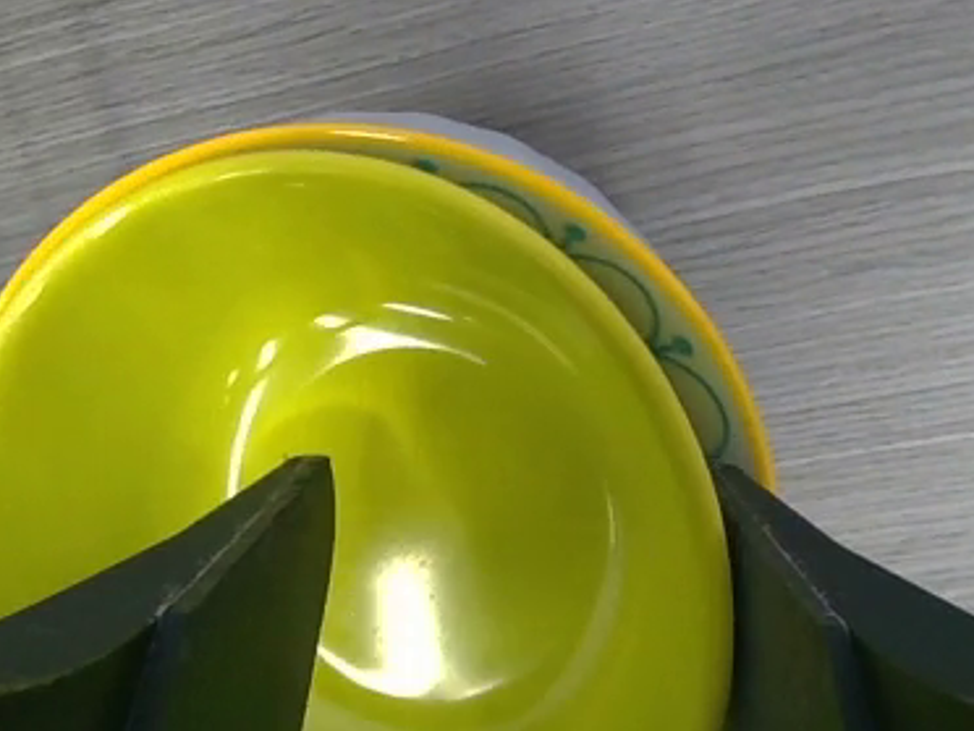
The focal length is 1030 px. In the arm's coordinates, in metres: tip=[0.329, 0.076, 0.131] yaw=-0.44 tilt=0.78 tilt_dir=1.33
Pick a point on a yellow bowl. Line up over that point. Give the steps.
Yellow bowl: pixel (527, 640)
Where the gripper would land: (514, 480)
Error right in the picture ≈ 0.002 m
Error up in the picture ≈ -0.025 m
Picture right, in the arm's axes = (cos(yaw), sin(yaw)) = (cos(-0.44), sin(-0.44)) = (0.905, -0.426)
Picture up, in the arm's axes = (-sin(yaw), cos(yaw)) = (0.426, 0.905)
Move = error right × picture right + error up × picture up = 0.002 × (0.905, -0.426) + (-0.025) × (0.426, 0.905) = (-0.009, -0.023) m
Goal = tip + move = (0.329, 0.076) + (-0.009, -0.023) = (0.320, 0.053) m
Length of the move = √((-0.009)² + (-0.023)²) = 0.025 m
Lined up to begin with (within 0.02 m)? 0.025 ≥ 0.02, so no
